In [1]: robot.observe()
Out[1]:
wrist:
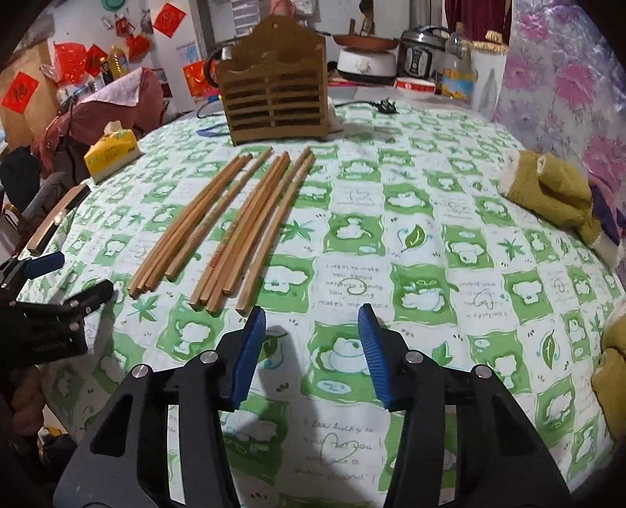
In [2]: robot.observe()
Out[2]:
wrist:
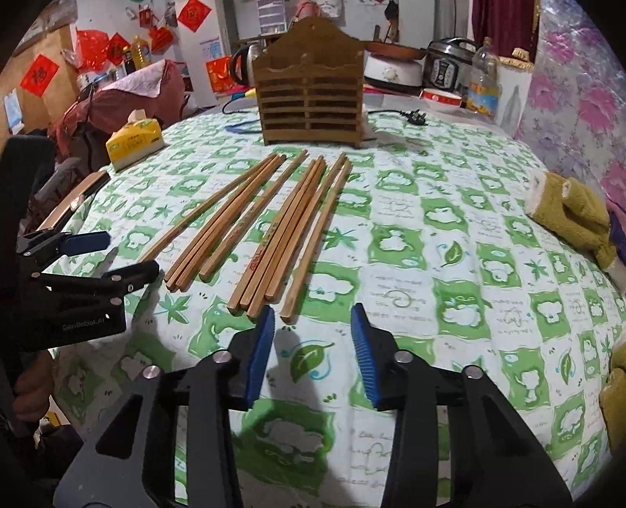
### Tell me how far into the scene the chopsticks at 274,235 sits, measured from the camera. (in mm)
about 185 millimeters

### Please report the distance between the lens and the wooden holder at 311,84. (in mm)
about 256 millimeters

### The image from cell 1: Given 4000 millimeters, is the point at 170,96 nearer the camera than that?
yes

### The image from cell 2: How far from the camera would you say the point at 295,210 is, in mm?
about 204 millimeters

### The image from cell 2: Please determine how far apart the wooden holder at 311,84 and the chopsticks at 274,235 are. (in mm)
about 214 millimeters

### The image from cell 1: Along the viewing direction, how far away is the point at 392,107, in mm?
about 399 millimeters

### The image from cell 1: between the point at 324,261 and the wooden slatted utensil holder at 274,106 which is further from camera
the wooden slatted utensil holder at 274,106

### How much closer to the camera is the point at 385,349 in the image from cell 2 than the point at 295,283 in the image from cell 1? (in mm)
68 millimeters

